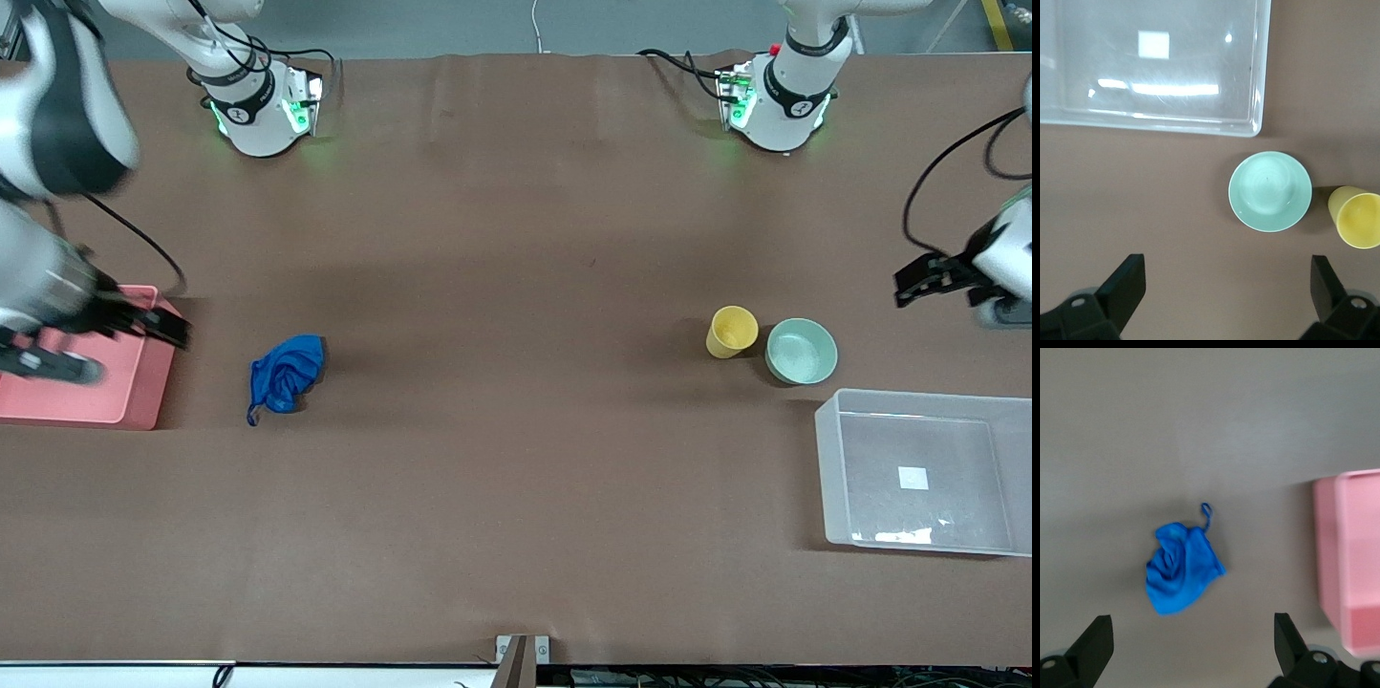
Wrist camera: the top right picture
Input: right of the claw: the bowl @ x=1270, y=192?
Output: yes
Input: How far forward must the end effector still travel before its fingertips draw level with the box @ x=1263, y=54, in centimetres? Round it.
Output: 19 centimetres
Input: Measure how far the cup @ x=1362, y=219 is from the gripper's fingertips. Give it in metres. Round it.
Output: 0.33 metres
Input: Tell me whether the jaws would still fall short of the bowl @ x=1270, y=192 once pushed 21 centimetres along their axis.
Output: yes
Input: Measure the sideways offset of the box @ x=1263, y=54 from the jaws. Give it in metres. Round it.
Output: right by 0.03 metres
